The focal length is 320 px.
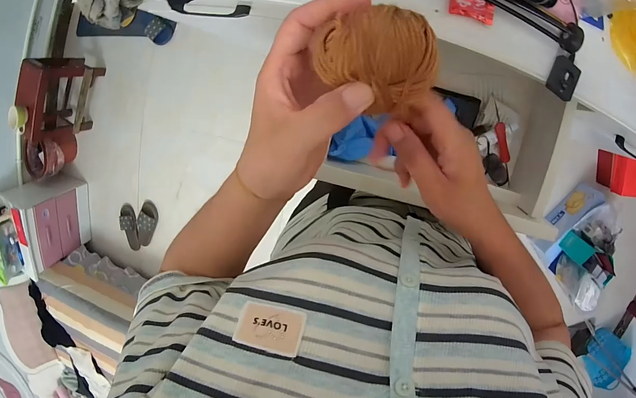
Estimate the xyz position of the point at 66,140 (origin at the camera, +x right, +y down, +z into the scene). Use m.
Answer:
(-1.425, -0.319, 1.379)

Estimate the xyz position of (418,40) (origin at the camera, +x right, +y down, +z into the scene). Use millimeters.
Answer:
(46, -75, 134)

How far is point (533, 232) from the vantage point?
0.349 meters

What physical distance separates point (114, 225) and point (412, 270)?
1.819 m

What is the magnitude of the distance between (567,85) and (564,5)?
9.9cm

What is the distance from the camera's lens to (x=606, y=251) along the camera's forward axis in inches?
35.63

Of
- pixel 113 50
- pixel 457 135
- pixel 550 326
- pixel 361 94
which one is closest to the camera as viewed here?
pixel 361 94

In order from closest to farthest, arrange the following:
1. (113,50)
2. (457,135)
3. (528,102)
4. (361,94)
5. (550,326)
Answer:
(361,94)
(457,135)
(550,326)
(528,102)
(113,50)

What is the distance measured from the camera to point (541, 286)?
269 mm

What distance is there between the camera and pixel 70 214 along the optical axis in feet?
4.677

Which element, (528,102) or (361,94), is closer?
(361,94)

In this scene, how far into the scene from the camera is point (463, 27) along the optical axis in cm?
26.5

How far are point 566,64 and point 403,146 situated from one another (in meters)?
0.234

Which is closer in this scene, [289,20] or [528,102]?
[289,20]

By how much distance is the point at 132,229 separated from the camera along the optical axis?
1.535 metres

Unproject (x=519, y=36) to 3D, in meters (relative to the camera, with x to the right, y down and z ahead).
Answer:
(0.210, -0.172, 0.258)

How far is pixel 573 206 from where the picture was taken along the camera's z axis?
1159 mm

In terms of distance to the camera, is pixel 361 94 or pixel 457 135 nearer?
pixel 361 94

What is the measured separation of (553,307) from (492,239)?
15.1cm

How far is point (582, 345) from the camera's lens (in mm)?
1304

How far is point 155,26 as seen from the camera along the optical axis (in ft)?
3.814

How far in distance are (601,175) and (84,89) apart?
2.576 meters

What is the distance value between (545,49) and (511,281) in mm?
249
